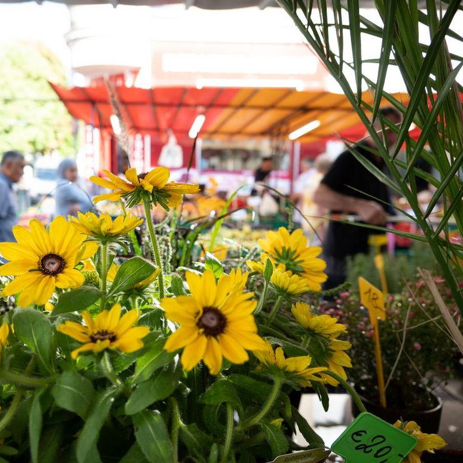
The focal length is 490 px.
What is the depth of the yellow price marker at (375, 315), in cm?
92.4
